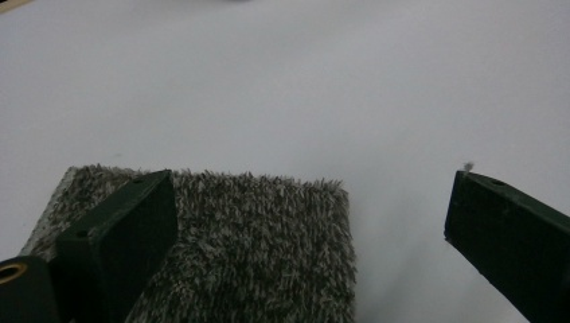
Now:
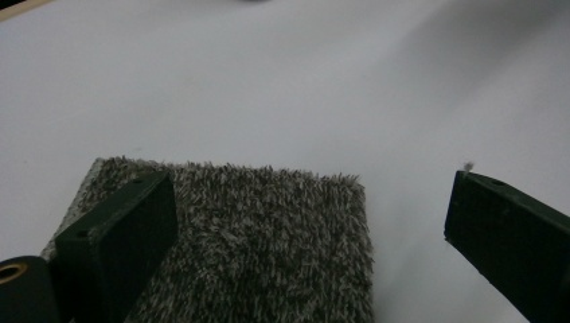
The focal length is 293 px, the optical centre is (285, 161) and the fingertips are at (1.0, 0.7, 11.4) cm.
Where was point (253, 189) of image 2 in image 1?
[231, 197]
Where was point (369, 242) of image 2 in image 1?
[351, 251]
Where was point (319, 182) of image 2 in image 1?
[300, 188]
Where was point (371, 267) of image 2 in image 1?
[354, 277]
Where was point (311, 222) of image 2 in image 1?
[292, 231]
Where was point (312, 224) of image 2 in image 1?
[293, 232]
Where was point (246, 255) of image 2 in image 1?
[224, 267]
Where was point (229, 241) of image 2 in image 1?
[206, 252]
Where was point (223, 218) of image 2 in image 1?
[201, 228]
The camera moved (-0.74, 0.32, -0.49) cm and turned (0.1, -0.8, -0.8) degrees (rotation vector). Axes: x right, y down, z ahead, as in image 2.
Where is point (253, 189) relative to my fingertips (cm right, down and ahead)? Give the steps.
Same point in image 1: (231, 197)
Lens distortion: small
Corrected for the turn = (231, 197) rotated by (-0.1, 0.8, 0.8) degrees = (235, 197)
Disparity in x = 235 − 253 = -18 px
Pixels from centre = 235 − 285 = -50 px
Depth = (focal length × move right − pixels from centre × move ahead) ÷ disparity = (293 × (-0.74) − (-50) × (-0.49)) ÷ (-18) = (-216.82 − 24.5) ÷ (-18) = -241.32 ÷ (-18) = 13.4 cm
Right of the camera = (x − centre x) × depth ÷ focal length = (253 − 285) × 13.4 ÷ 293 = -1.5 cm
Down from the camera = (y − centre y) × depth ÷ focal length = (189 − 161) × 13.4 ÷ 293 = 1.3 cm
Offset = (right, down, depth) − fingertips = (-1.5, 1.3, 13.4) − (1.0, 0.7, 11.4) = (-2.5, 0.6, 2.0) cm
Would the fingertips close on that exact spot? no
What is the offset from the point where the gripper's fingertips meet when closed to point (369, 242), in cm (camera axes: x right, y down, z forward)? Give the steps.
Same point in image 1: (351, 251)
Lens distortion: small
Corrected for the turn = (351, 251) rotated by (-0.1, 0.8, 0.8) degrees = (354, 253)
Disparity in x = 354 − 369 = -15 px
Pixels from centre = 354 − 285 = 69 px
Depth = (focal length × move right − pixels from centre × move ahead) ÷ disparity = (293 × (-0.74) − 69 × (-0.49)) ÷ (-15) = (-216.82 − (-33.81)) ÷ (-15) = -183.01 ÷ (-15) = 12.2 cm
Right of the camera = (x − centre x) × depth ÷ focal length = (369 − 285) × 12.2 ÷ 293 = 3.5 cm
Down from the camera = (y − centre y) × depth ÷ focal length = (242 − 161) × 12.2 ÷ 293 = 3.4 cm
Offset = (right, down, depth) − fingertips = (3.5, 3.4, 12.2) − (1.0, 0.7, 11.4) = (2.5, 2.7, 0.8) cm
Would the fingertips close on that exact spot? no
